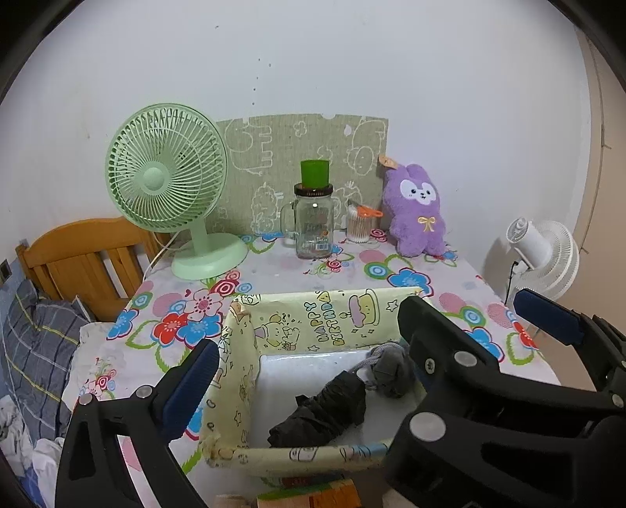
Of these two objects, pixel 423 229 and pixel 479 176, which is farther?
pixel 479 176

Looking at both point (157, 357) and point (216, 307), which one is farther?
point (216, 307)

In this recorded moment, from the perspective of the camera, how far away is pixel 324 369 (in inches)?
9.91

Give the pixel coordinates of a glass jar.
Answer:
[313, 223]

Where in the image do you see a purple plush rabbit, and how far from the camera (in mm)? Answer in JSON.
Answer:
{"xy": [417, 211], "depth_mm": 453}

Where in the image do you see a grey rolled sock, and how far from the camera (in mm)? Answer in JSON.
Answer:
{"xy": [391, 369], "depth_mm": 202}

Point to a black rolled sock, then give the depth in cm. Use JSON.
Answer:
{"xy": [319, 410], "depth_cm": 18.4}

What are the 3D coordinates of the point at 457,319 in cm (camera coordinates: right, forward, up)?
(21.9, 32.0, -7.2)

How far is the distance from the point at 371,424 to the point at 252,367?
0.133 m

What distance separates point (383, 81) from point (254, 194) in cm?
40.3

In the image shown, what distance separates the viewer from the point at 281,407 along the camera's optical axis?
8.55 inches

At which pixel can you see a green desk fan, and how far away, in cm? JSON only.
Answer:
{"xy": [168, 176], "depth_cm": 27.1}

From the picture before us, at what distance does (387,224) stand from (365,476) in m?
0.515

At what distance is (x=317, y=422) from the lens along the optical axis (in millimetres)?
178

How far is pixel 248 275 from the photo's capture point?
0.427 meters

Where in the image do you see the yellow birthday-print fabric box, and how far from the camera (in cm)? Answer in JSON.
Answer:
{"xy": [321, 324], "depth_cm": 24.2}

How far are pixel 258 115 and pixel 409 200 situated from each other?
0.369 metres

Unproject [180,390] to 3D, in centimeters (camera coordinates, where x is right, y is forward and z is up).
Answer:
(-5.0, 7.1, -4.4)

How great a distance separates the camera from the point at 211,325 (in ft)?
1.054

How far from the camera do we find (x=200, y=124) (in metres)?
0.257

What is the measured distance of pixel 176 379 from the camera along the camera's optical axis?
0.247 feet

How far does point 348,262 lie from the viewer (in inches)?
18.04

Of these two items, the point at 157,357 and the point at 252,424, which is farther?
the point at 157,357
